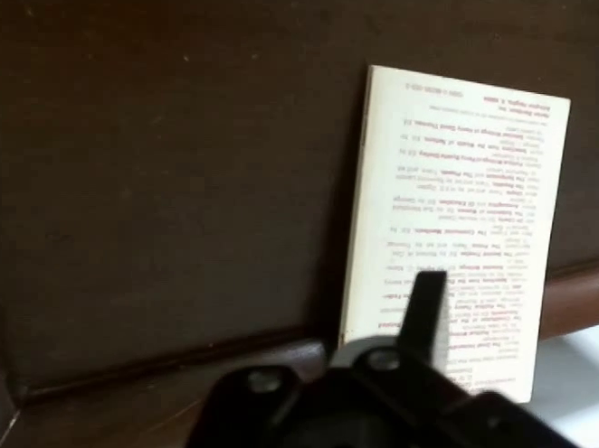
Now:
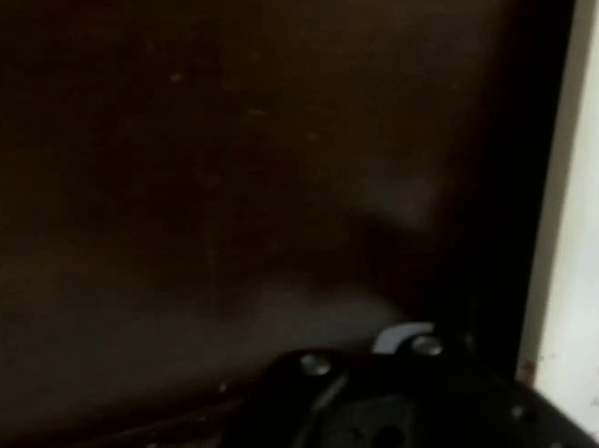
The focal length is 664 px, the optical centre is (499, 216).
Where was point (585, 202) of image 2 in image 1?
[363, 266]
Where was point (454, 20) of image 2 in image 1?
[305, 192]
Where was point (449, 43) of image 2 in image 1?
[303, 201]
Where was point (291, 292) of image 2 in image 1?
[239, 306]
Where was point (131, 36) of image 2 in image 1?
[176, 213]
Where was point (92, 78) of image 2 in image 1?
[162, 229]
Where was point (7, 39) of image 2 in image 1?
[135, 219]
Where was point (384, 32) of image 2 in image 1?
[274, 200]
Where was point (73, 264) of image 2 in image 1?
[153, 295]
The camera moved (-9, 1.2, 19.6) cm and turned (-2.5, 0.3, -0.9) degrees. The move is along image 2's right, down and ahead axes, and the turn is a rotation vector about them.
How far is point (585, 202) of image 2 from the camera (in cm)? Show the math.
Match in image 1: (363, 266)
Lens distortion: small
Without the rotation = (363, 266) rotated by (2.5, -0.3, 0.9) degrees = (359, 235)
Parallax in x = 359 − 585 = -226 px
Pixels from centre = 359 − 499 = -140 px
Depth = (focal length × move right − pixels from centre × move ahead) / parallax = (664 × (-9) − (-140) × 19.6) / (-226) = (-5976 − (-2744)) / (-226) = -3232 / (-226) = 14.3 cm
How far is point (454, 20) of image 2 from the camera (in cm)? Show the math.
Match in image 1: (305, 192)
Lens distortion: small
Without the rotation = (305, 192) rotated by (2.5, -0.3, 0.9) degrees = (301, 160)
Parallax in x = 301 − 454 = -153 px
Pixels from centre = 301 − 499 = -198 px
Depth = (focal length × move right − pixels from centre × move ahead) / parallax = (664 × (-9) − (-198) × 19.6) / (-153) = (-5976 − (-3880.8)) / (-153) = -2095.2 / (-153) = 13.7 cm
